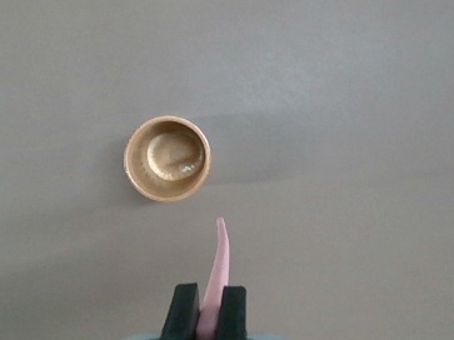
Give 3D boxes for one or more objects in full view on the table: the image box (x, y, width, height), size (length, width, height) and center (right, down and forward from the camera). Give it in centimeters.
1. small wooden bowl: [124, 116, 87, 86], [8.3, 8.3, 9.6], [-6.1, -1.6, 52.9] cm

